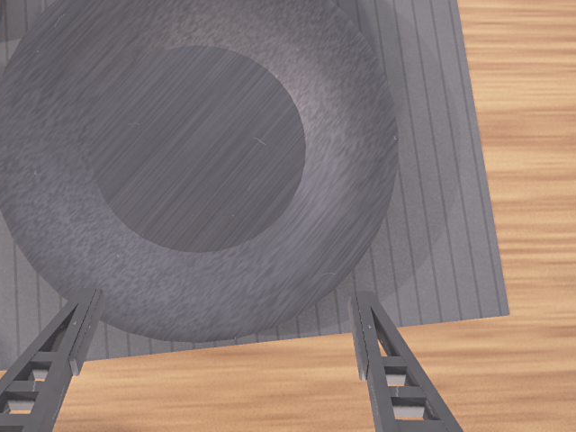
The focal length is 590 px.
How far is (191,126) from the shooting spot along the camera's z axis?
0.236 m

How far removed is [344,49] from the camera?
0.235 m

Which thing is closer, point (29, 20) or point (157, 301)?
point (157, 301)

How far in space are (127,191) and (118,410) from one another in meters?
0.084

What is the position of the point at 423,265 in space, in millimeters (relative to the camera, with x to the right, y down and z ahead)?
(55, 20, 241)

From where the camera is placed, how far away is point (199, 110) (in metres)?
0.237

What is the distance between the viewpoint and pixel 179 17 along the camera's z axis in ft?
0.778

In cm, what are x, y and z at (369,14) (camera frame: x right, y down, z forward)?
(3.5, -8.8, 25.7)

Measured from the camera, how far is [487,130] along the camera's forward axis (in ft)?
0.836

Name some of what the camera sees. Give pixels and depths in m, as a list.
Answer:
- plate (193,158): 0.234 m

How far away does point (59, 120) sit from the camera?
0.735 ft

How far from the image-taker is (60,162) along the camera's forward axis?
0.728 ft

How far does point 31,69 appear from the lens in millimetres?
219

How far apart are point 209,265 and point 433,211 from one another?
0.095 m

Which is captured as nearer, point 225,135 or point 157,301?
point 157,301

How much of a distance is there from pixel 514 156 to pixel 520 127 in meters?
0.013

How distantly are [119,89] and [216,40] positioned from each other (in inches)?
1.77
